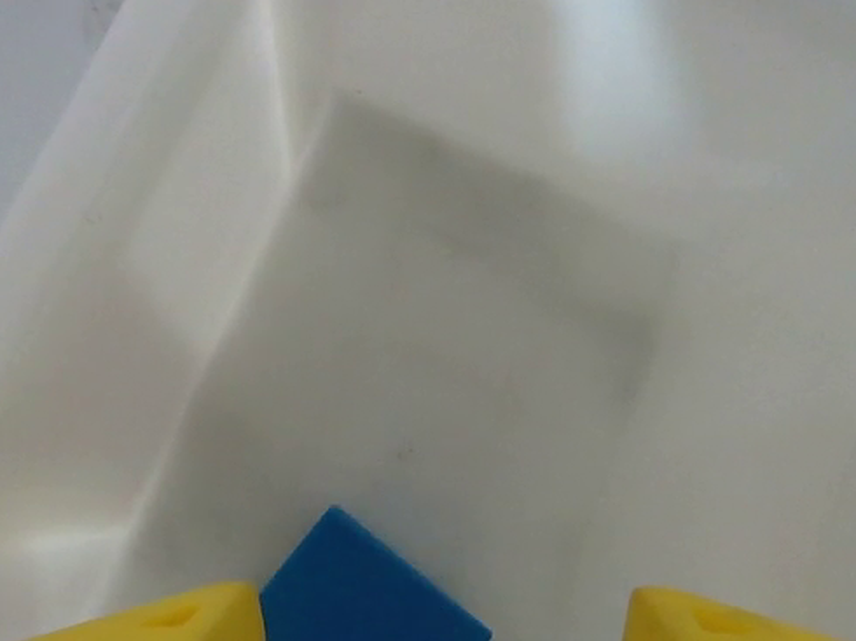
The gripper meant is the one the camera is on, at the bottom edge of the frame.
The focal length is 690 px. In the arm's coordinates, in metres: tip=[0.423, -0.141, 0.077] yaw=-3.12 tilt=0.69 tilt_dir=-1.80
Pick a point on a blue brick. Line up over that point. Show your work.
Blue brick: at (376, 636)
Where the gripper would land: (411, 594)
Error right in the image ≈ -0.006 m
Error up in the image ≈ -0.007 m
Image right, in the arm's axes = (cos(yaw), sin(yaw)) = (cos(-3.12), sin(-3.12)) = (-1.000, -0.022)
Image up, in the arm's axes = (-sin(yaw), cos(yaw)) = (0.022, -1.000)
Move = error right × image right + error up × image up = -0.006 × (-1.000, -0.022) + (-0.007) × (0.022, -1.000) = (0.006, 0.007) m
Goal = tip + move = (0.423, -0.141) + (0.006, 0.007) = (0.429, -0.134) m
Distance to move = √(0.006² + 0.007²) = 0.009 m
Lined up already (within 0.02 m)? 0.009 < 0.02, so yes
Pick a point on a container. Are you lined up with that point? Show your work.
Container: at (476, 341)
Where the gripper would land: (411, 594)
Error right in the image ≈ 0.020 m
Error up in the image ≈ 0.058 m
Image right, in the arm's axes = (cos(yaw), sin(yaw)) = (cos(-3.12), sin(-3.12)) = (-1.000, -0.022)
Image up, in the arm's axes = (-sin(yaw), cos(yaw)) = (0.022, -1.000)
Move = error right × image right + error up × image up = 0.020 × (-1.000, -0.022) + 0.058 × (0.022, -1.000) = (-0.019, -0.058) m
Goal = tip + move = (0.423, -0.141) + (-0.019, -0.058) = (0.404, -0.199) m
Distance to move = √((-0.019)² + (-0.058)²) = 0.061 m
Lined up (within 0.02 m)? 0.061 ≥ 0.02, so no
